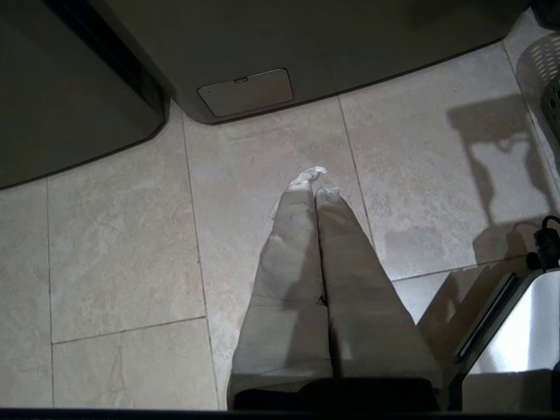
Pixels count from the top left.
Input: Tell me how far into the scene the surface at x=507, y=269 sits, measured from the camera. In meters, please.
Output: Roughly 0.644 m.
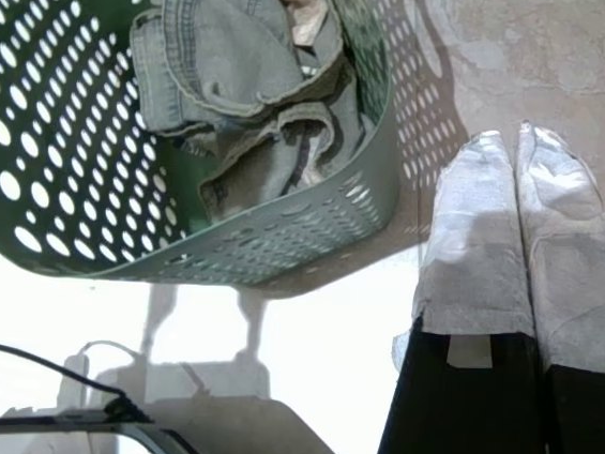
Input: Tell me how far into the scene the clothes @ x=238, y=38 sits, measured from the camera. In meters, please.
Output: Roughly 0.715 m.
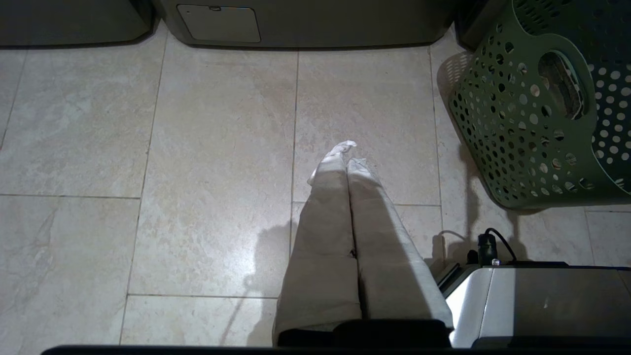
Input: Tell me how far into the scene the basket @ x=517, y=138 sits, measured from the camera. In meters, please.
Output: Roughly 0.567 m.
